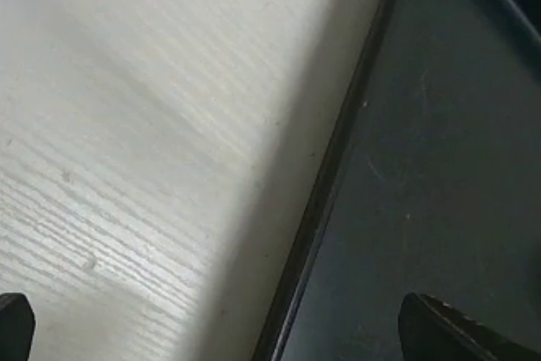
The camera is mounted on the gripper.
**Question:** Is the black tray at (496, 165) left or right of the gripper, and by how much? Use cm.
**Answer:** 13.1cm right

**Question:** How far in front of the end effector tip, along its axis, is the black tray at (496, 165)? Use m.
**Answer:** 0.138m

